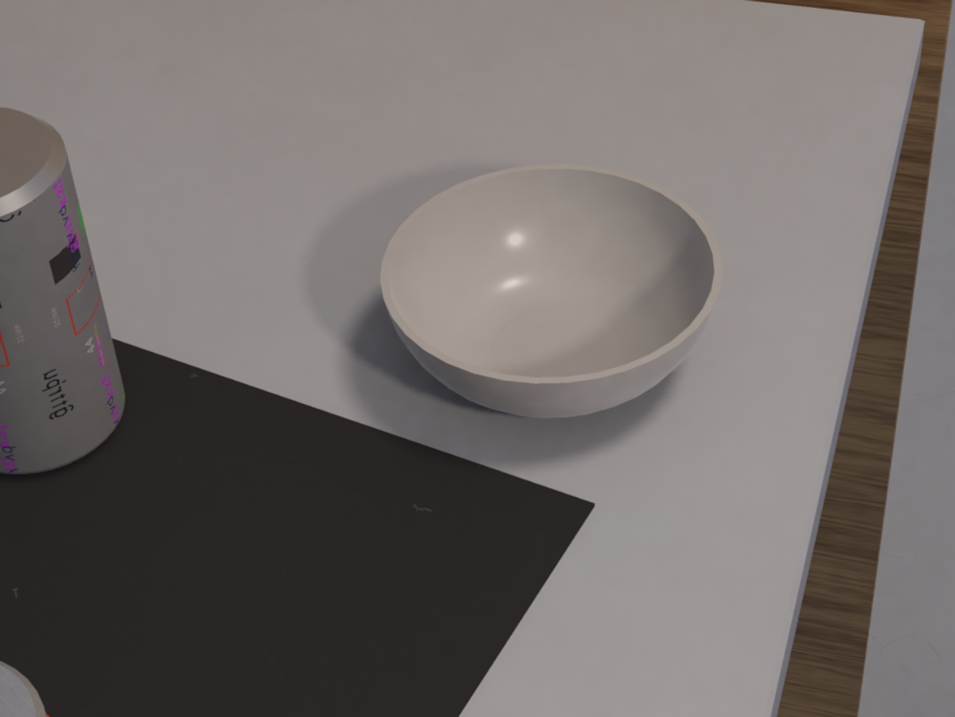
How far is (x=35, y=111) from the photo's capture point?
2.878 ft

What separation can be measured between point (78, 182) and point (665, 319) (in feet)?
0.899

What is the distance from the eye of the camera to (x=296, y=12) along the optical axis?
0.928 m

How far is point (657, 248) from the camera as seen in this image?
0.743 m

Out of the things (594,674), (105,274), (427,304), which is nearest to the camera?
(594,674)

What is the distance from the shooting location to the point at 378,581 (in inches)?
25.77

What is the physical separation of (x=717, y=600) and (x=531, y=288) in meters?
0.169

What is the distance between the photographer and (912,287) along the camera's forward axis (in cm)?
102.5

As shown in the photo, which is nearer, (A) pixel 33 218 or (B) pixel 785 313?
(A) pixel 33 218

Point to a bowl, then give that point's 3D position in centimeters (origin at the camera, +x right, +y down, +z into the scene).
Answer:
[551, 287], at (2.9, -2.8, 75.8)

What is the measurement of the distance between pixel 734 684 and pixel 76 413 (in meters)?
0.252

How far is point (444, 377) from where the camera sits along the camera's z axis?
0.681 metres

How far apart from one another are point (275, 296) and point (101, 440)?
10.3 centimetres

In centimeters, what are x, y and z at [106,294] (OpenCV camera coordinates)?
(-15.0, -2.6, 77.8)

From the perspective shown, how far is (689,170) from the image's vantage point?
0.819 meters

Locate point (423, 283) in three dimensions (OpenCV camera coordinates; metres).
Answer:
(-0.021, -0.029, 0.737)

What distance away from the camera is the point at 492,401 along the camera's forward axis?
678mm

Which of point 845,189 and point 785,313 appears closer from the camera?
point 785,313
